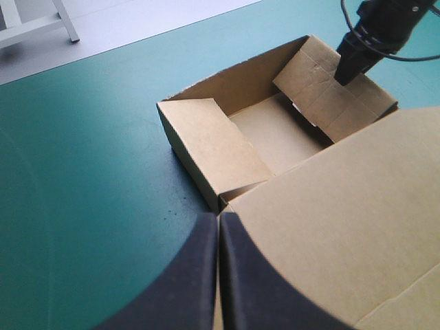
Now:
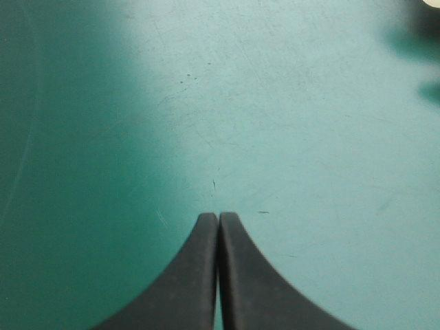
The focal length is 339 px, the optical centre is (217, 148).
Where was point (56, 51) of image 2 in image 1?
[58, 196]
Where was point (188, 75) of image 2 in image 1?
[169, 212]
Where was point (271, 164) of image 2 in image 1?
hidden
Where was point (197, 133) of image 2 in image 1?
hidden
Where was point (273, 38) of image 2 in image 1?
hidden
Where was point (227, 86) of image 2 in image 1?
hidden
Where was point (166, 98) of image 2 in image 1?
[155, 236]
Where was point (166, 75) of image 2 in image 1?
[152, 214]
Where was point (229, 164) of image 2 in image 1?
hidden
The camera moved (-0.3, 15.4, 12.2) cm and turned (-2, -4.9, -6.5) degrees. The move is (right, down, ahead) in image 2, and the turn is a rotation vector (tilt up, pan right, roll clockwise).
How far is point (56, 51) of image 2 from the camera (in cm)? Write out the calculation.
Same point in image 1: (58, 196)
Lens distortion: small
Without the rotation = (58, 196) rotated by (2, 4.9, 6.5) degrees = (89, 167)
Disparity in y = 167 - 51 = 116 px
Pixels from centre = 167 - 148 = 19 px
Depth = (focal length × move down - pixels from centre × move ahead) / disparity = (339 × 15.4 - 19 × 12.2) / 116 = (5220.6 - 231.8) / 116 = 4988.8 / 116 = 43.0 cm
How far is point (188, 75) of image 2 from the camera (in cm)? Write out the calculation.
Same point in image 1: (169, 212)
Lens distortion: small
Without the rotation = (169, 212) rotated by (2, 4.9, 6.5) degrees = (192, 195)
Disparity in y = 195 - 75 = 120 px
Pixels from centre = 195 - 148 = 47 px
Depth = (focal length × move down - pixels from centre × move ahead) / disparity = (339 × 15.4 - 47 × 12.2) / 120 = (5220.6 - 573.4) / 120 = 4647.2 / 120 = 38.7 cm
